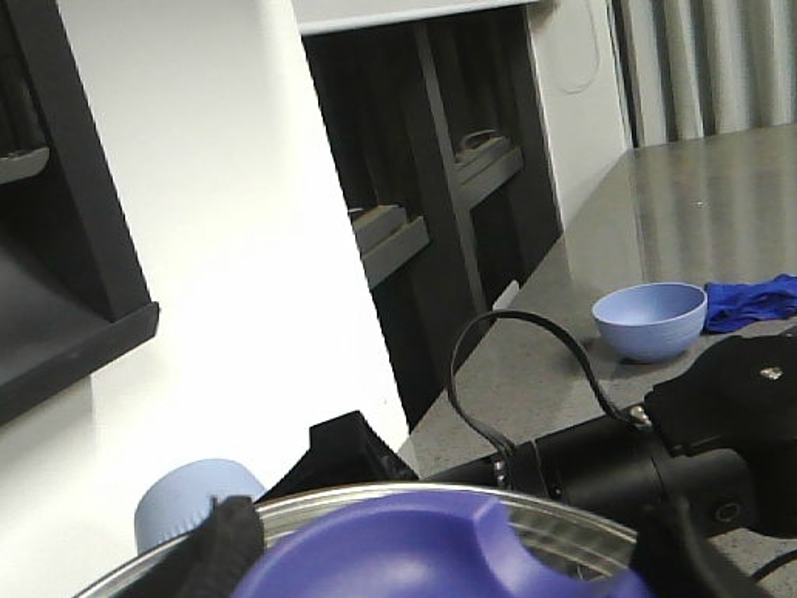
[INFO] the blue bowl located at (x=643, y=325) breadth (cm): 12.8
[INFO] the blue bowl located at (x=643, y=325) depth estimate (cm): 92.3
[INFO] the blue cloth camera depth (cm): 103.9
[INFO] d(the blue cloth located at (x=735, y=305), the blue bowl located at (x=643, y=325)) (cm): 19.5
